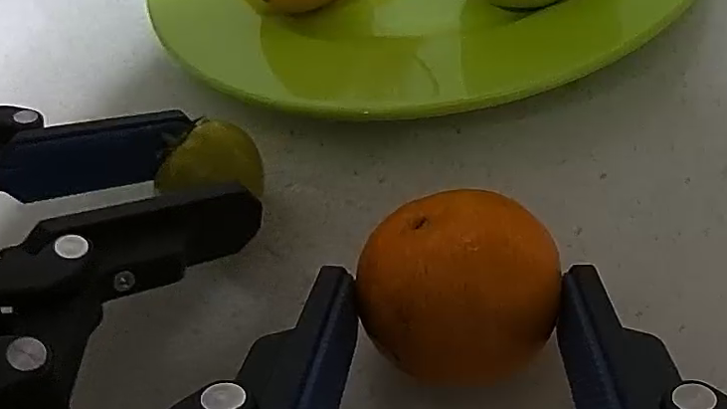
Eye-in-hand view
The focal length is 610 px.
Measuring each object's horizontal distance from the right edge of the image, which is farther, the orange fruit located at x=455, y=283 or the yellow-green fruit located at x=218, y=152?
the yellow-green fruit

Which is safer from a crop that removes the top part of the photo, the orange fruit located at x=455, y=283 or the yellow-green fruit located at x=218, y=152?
the orange fruit

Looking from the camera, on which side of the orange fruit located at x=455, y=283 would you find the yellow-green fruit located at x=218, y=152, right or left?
left

